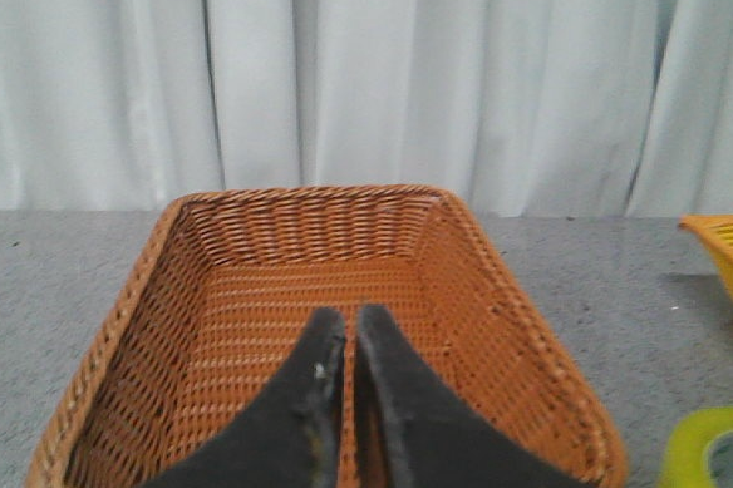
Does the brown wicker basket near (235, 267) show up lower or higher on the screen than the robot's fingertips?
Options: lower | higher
higher
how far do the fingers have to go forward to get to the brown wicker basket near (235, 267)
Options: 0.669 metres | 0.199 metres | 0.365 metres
0.365 metres
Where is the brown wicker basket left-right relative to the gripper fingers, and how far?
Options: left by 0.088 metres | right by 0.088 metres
left by 0.088 metres
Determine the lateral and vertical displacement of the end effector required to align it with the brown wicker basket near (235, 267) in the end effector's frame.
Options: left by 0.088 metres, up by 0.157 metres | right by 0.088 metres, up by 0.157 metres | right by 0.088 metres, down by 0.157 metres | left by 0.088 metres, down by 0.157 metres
left by 0.088 metres, down by 0.157 metres
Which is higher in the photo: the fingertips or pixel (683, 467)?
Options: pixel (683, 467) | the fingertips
the fingertips
